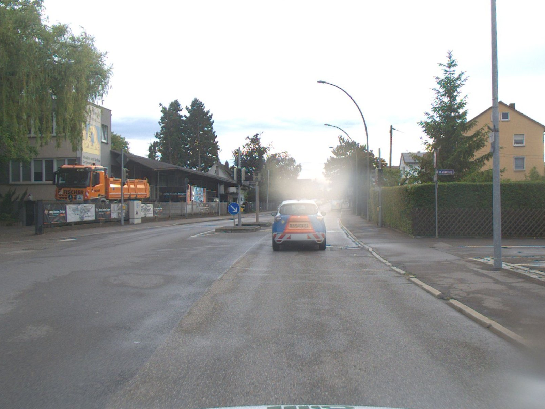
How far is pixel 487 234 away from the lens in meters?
20.3

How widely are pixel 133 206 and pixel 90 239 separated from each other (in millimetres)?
13120

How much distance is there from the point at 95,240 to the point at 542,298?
52.8 feet

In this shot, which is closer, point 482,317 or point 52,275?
point 482,317

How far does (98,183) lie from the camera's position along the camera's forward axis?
3244cm

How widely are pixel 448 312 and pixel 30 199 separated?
1483 inches

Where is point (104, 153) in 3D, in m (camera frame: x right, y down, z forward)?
(-13.02, -3.79, 42.90)

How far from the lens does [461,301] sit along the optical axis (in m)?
8.05

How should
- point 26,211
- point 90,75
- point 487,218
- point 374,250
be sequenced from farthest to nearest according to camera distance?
point 26,211, point 90,75, point 487,218, point 374,250

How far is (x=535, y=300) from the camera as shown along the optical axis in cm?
800

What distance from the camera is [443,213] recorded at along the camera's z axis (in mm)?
20914

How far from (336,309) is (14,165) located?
3802 cm

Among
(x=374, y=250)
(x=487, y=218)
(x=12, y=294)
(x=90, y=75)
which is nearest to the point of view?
(x=12, y=294)

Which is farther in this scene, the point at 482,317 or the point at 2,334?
the point at 482,317

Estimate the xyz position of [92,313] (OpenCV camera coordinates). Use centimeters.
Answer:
(-242, 139, 742)

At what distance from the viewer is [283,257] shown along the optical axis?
48.8 ft

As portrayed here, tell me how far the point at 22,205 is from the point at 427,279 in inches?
1424

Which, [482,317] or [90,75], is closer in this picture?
[482,317]

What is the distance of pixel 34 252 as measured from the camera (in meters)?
16.1

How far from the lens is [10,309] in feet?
25.0

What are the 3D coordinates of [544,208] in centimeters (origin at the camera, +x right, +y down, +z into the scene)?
(1032, 15, 2067)

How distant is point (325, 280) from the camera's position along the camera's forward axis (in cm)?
1079

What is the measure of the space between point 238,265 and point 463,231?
37.2ft
